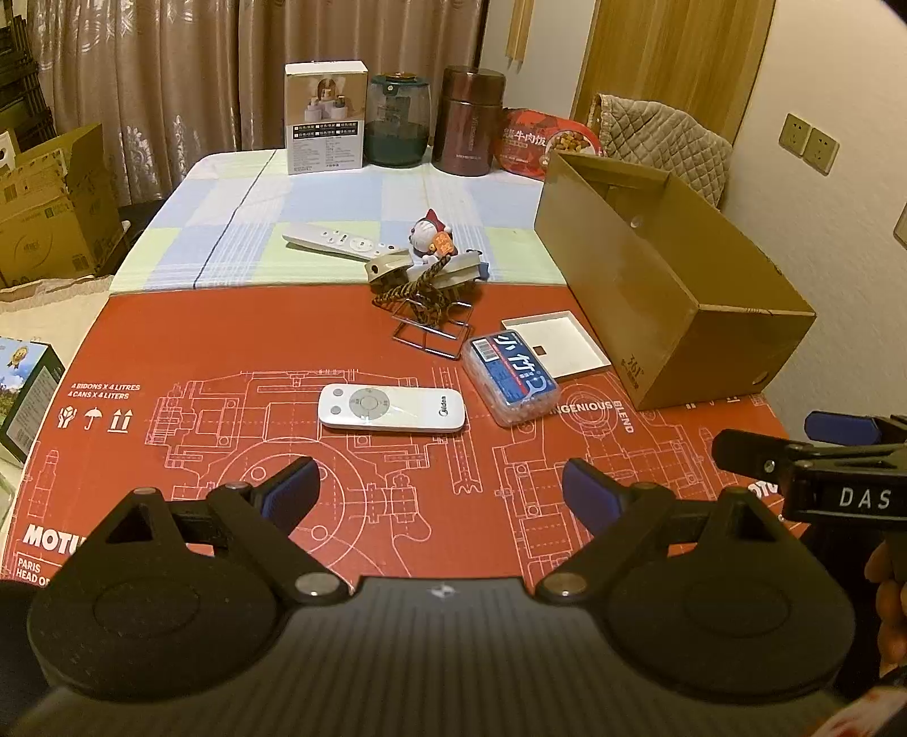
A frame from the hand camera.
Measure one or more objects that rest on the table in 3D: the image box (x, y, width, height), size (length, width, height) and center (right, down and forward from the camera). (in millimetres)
1. clear plastic box: [463, 331, 98, 96], [84, 58, 31], [46, 12, 368] mm

